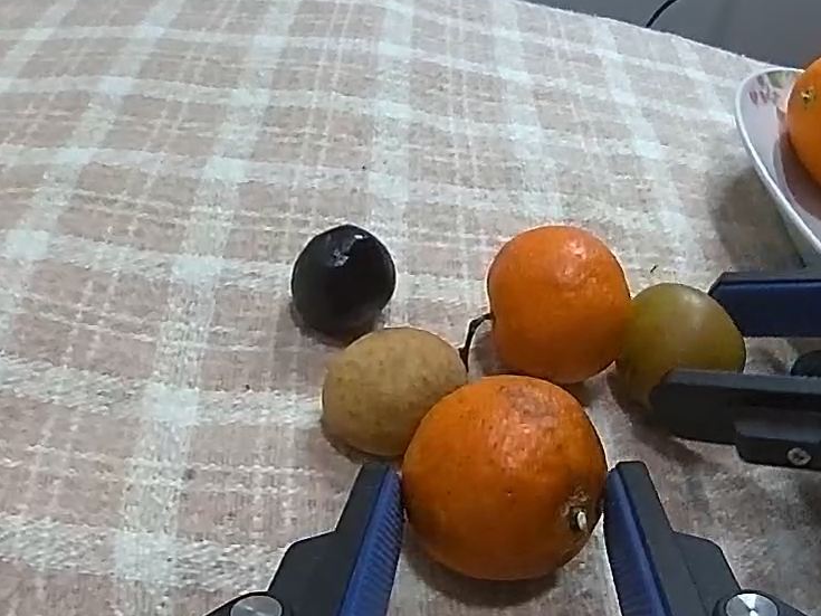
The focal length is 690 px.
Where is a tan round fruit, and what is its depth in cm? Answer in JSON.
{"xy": [392, 392], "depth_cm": 13.1}
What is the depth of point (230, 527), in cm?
11.9
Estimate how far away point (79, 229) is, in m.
0.155
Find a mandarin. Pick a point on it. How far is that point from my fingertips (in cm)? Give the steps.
Where the fingertips would meet: at (503, 482), depth ≈ 13.1 cm
Mandarin: at (561, 301), depth ≈ 14.7 cm
Forward = object depth - fingertip depth = 14.7 - 13.1 = 1.6 cm
Right of the fingertips ≈ 1.2 cm
Down from the fingertips ≈ -3.5 cm
Distance = √(forward² + right² + down²) = √(1.6² + 1.2² + (-3.5)²) = 4.0 cm
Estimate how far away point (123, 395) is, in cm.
13.1
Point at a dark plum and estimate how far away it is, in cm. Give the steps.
Pixel: (343, 280)
Edges: (315, 336), (367, 232)
Span in the image = √((367 - 315)² + (336 - 232)²) = 116 px
Physical span ≈ 2.7 cm
Distance from the camera = focal length · physical span / span in the image = 690 · 2.7 / 116 = 16.1 cm
